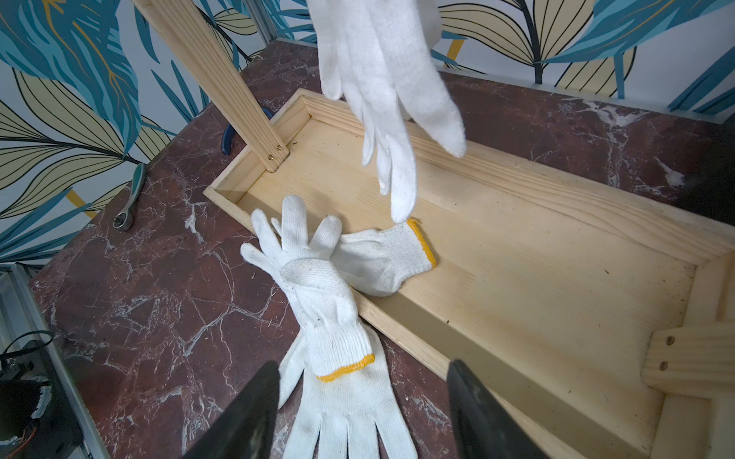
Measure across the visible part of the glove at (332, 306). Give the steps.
Physical size ≈ 17.6 cm
Edges: (282, 224), (368, 364)
Size in the image = √((368 − 282)² + (364 − 224)²) = 164 px
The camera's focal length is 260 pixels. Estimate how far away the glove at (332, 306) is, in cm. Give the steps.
Distance = focal length × physical size ÷ size in the image = 260 × 17.6 ÷ 164 = 27.9 cm
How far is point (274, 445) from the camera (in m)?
0.278
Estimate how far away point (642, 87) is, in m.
0.366
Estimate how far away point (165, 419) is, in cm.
31.3
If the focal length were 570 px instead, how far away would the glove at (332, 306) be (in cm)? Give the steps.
Distance = focal length × physical size ÷ size in the image = 570 × 17.6 ÷ 164 = 61.2 cm
